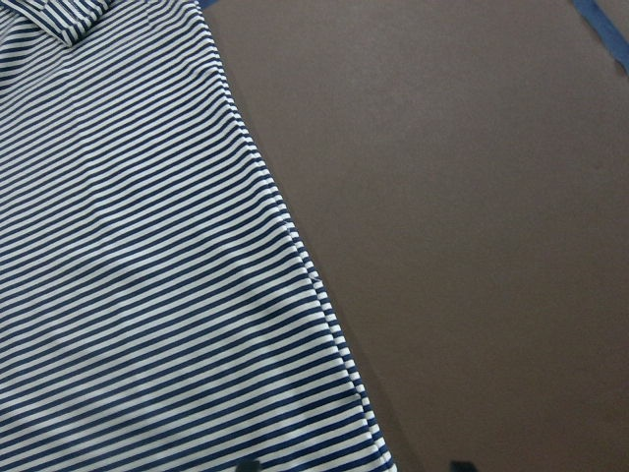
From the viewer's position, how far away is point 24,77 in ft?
1.101

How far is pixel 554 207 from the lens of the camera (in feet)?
0.745

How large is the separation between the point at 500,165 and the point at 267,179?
0.421 ft

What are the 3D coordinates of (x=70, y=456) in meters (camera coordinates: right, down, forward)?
(-0.138, 0.125, 0.255)

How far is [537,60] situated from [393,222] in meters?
0.118

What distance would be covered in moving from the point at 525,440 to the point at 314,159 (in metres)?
0.178

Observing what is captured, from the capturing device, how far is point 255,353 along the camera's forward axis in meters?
0.243

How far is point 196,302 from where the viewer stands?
260 mm

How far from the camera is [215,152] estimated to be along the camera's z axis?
280 millimetres

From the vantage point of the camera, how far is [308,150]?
0.269 m

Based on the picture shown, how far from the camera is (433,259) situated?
0.236 metres

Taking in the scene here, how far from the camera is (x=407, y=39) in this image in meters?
0.270

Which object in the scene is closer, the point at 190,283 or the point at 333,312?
the point at 333,312

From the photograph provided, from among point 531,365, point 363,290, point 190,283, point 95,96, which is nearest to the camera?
point 531,365

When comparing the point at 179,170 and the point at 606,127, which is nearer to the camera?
the point at 606,127

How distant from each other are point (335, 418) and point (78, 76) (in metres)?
0.286

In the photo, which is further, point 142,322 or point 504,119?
point 142,322

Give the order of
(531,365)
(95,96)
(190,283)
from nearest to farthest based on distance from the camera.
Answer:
(531,365) → (190,283) → (95,96)

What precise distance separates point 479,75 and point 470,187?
0.217 ft

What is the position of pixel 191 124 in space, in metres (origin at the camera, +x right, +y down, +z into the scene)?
(-0.079, -0.070, 0.290)

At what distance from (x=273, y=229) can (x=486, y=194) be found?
0.116 metres

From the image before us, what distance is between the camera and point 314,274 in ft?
0.808

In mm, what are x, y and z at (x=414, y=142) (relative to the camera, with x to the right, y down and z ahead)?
(55, -52, 253)
